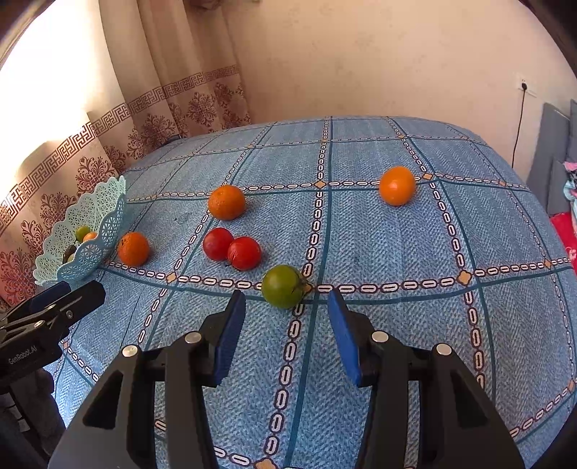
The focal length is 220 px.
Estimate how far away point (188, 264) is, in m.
0.199
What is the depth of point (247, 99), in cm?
97.2
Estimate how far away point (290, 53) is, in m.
0.759
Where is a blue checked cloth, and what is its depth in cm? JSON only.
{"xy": [467, 266], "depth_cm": 13.0}
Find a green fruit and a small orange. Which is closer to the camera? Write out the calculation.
Green fruit: pixel (283, 285), depth ≈ 13.8 cm
Small orange: pixel (133, 248), depth ≈ 19.2 cm
Comparison: 13.8 < 19.2
Answer: green fruit
